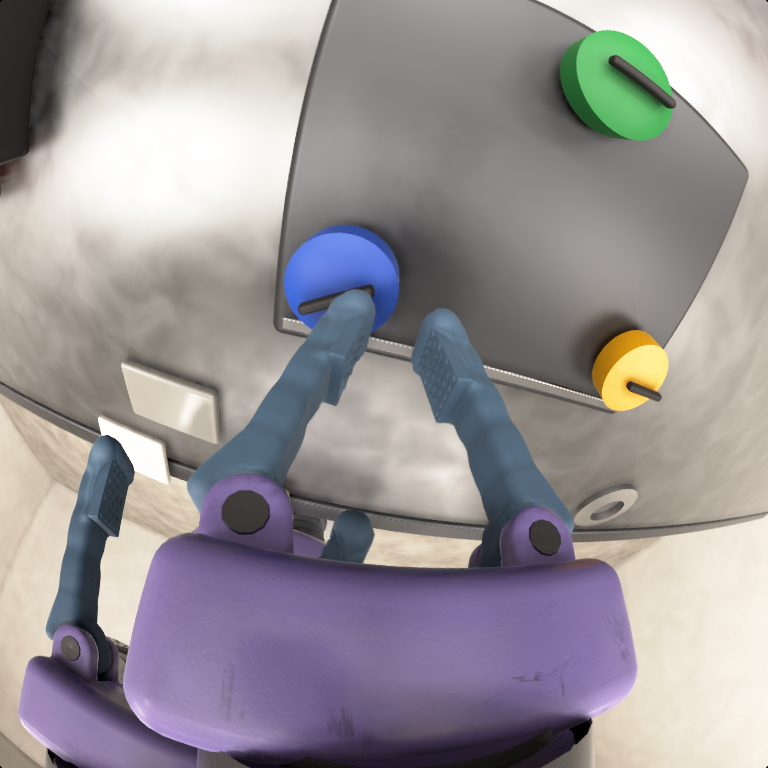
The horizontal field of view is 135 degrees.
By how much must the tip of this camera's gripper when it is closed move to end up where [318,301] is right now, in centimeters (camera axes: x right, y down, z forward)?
(-3.1, -1.2, -0.4)

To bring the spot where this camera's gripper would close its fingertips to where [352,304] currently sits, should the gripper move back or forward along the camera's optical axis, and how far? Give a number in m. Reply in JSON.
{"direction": "back", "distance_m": 0.019}

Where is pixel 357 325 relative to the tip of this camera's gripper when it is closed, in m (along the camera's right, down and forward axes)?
(-0.013, 0.002, -0.024)

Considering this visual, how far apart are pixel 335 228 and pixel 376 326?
4.9 cm

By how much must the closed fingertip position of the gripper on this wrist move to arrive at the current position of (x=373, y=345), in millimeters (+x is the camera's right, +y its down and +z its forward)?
(-10, 1, 49)

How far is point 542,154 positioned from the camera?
0.364 ft

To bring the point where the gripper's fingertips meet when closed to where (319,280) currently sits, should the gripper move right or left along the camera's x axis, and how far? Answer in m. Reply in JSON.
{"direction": "left", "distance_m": 0.031}

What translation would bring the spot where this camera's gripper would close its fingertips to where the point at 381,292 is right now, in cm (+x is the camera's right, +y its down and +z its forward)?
(-0.5, -1.7, 0.1)

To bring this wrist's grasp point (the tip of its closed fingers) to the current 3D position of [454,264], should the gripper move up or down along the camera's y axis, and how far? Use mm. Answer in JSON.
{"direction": "up", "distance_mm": 37}

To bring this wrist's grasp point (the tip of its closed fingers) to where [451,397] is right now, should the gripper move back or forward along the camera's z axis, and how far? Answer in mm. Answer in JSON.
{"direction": "back", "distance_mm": 28}

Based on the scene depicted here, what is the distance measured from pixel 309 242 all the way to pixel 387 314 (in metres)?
0.05

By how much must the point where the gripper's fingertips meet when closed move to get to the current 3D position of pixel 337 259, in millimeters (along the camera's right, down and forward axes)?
(-23, -28, -9)

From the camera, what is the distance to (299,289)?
135 mm

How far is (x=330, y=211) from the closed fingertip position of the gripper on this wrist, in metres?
0.07

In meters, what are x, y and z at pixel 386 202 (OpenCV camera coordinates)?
(0.001, -0.084, 0.135)

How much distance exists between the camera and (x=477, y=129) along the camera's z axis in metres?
0.11

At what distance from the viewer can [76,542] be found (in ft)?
0.24

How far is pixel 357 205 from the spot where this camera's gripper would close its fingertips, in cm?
6.3

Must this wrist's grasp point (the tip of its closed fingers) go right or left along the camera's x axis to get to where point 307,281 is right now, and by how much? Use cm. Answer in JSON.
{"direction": "left", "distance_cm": 3.7}

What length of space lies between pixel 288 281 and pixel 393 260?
4.8cm
